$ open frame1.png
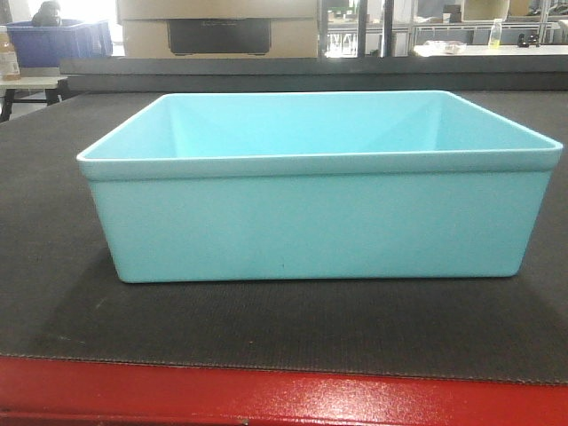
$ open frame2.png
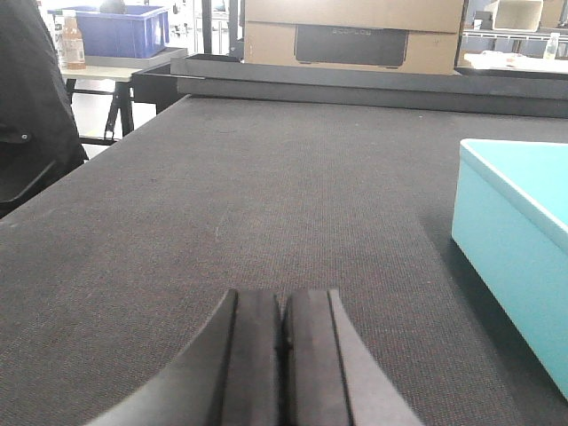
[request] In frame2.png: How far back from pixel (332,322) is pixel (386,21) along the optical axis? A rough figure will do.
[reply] 85 centimeters
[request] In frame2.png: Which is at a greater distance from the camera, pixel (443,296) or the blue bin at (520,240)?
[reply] Pixel (443,296)
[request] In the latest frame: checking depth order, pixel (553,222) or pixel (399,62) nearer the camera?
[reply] Pixel (553,222)
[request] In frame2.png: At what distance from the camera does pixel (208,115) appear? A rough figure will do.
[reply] 87 centimeters
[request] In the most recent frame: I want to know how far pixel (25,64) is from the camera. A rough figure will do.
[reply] 90 centimeters
